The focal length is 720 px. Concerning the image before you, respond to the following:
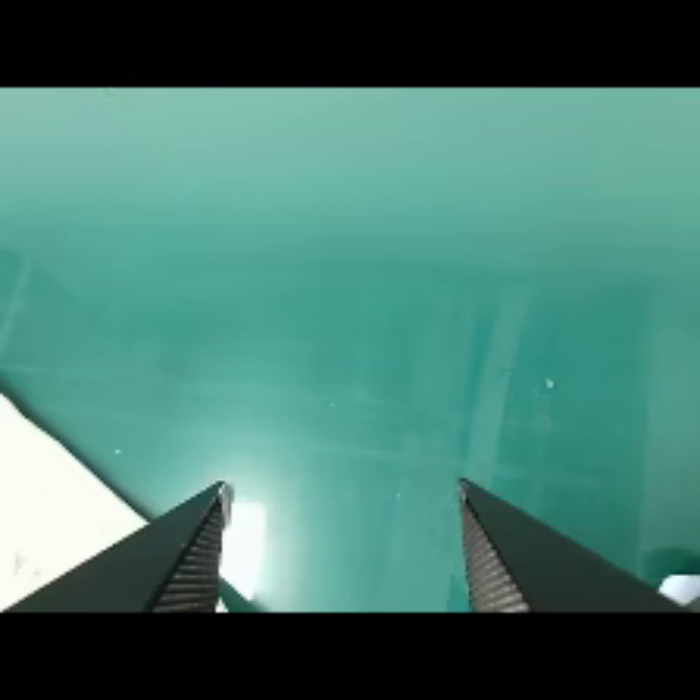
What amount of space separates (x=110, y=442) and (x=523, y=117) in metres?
0.37

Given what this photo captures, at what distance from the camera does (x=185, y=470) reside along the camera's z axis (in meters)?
0.50

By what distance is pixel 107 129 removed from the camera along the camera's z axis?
23.19 inches

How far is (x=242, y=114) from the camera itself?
562 millimetres

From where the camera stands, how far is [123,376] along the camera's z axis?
0.53 meters

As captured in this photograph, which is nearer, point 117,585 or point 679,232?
point 117,585

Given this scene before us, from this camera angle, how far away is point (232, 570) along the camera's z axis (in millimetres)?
468

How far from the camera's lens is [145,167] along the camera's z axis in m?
0.57

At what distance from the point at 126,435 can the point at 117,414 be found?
0.063 ft

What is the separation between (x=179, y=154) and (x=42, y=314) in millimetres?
166

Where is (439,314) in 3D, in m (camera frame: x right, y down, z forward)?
(0.091, -0.051, 0.486)

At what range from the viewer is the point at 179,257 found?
54.6 centimetres

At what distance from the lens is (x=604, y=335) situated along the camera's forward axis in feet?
1.50

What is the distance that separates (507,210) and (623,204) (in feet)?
0.24

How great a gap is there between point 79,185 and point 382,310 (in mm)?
276

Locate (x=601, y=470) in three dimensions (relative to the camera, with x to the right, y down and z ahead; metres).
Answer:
(0.180, 0.049, 0.435)

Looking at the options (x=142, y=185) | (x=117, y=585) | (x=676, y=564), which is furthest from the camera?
(x=142, y=185)

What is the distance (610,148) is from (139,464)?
1.266 ft

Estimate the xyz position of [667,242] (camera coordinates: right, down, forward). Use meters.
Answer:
(0.232, -0.094, 0.460)

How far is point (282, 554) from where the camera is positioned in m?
0.46

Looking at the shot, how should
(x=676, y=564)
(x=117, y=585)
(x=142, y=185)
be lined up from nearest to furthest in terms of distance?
(x=117, y=585)
(x=676, y=564)
(x=142, y=185)

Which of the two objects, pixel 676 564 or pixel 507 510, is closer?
pixel 507 510
